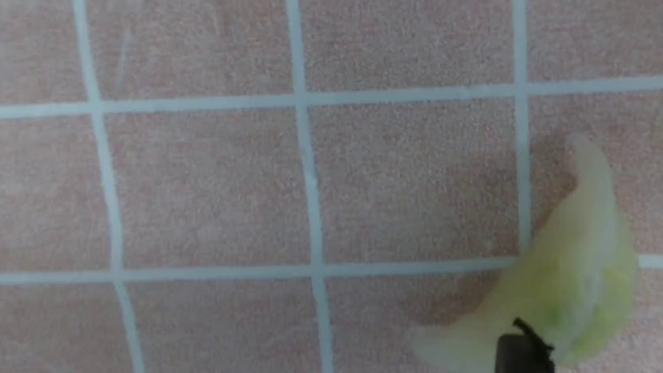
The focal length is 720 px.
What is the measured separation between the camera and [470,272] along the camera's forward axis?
0.169 metres

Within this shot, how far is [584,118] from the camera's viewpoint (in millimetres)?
158

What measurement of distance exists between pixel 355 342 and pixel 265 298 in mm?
25

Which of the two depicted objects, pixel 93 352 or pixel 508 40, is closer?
pixel 508 40

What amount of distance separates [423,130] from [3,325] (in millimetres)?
122

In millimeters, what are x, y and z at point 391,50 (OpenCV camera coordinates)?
(14, -31, 164)

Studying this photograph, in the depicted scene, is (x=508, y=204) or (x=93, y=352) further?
(x=93, y=352)

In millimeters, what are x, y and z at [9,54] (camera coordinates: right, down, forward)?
(-77, -31, 184)

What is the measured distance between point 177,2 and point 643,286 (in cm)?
12.6

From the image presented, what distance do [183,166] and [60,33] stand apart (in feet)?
0.138

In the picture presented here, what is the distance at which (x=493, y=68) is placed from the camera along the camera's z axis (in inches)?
6.30

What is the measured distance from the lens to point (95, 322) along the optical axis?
19.3 centimetres

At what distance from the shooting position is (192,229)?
18.3 centimetres

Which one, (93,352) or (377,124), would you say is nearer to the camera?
(377,124)

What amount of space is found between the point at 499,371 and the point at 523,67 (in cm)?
8.1

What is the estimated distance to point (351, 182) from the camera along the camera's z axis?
172 mm

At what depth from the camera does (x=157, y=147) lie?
0.592 feet

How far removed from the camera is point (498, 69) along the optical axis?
16.0 centimetres

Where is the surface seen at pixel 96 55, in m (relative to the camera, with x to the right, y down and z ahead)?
(-0.055, -0.031, 0.180)

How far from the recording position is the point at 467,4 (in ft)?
0.522

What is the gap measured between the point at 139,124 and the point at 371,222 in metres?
0.061
